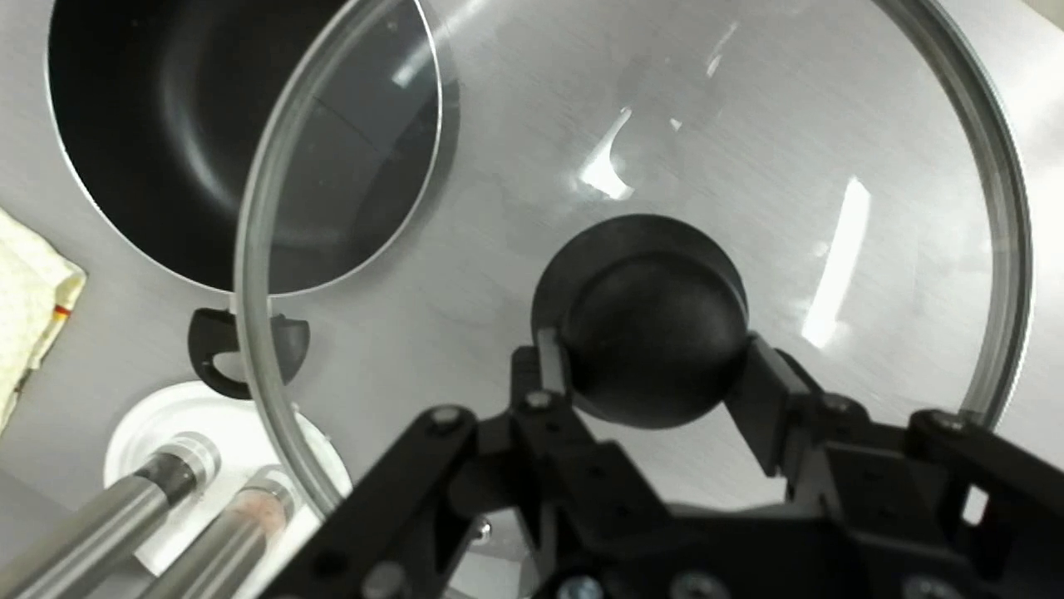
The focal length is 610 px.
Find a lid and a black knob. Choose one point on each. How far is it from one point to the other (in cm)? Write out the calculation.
Lid: at (759, 119), depth ≈ 44.4 cm
Black knob: at (641, 296), depth ≈ 15.1 cm
Offset in the image plane ≈ 19.0 cm
Depth offset = 44.4 - 15.1 = 29.3 cm
Total distance = √(offset in the image plane² + depth offset²) = √(19.0² + 29.3²) = 34.9 cm
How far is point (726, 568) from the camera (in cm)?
7.7
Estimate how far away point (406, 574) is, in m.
0.088
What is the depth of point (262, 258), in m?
0.205
